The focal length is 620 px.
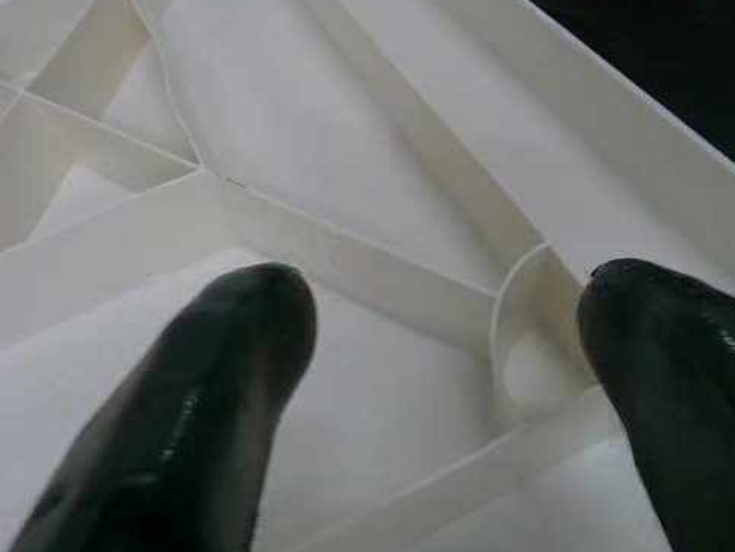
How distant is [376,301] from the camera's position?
0.494 ft

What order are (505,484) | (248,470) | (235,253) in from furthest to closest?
(235,253)
(505,484)
(248,470)

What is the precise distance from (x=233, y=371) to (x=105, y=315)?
0.109 metres

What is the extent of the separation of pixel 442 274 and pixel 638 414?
58 millimetres

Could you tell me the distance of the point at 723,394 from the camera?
63 mm

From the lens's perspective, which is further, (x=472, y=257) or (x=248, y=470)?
(x=472, y=257)

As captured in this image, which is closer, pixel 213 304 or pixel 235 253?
pixel 213 304

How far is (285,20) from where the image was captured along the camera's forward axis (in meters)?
0.224

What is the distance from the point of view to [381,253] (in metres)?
0.139

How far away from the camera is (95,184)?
0.194m

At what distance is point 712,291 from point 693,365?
0.012 metres

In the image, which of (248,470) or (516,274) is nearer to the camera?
(248,470)

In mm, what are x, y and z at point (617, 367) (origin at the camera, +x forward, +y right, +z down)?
(89, 36, 13)

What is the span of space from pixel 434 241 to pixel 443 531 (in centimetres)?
7.0

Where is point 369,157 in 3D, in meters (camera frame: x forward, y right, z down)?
(0.180, 0.001, -0.035)

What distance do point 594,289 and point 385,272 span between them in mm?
56

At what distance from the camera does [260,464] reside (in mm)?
79

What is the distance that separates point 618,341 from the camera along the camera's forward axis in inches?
3.46

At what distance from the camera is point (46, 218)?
18.8cm

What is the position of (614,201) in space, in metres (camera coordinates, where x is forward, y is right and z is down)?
(0.145, 0.059, -0.018)

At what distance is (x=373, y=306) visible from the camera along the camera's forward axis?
0.497 feet

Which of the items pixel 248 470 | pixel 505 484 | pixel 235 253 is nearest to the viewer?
pixel 248 470

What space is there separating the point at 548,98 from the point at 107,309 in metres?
0.129
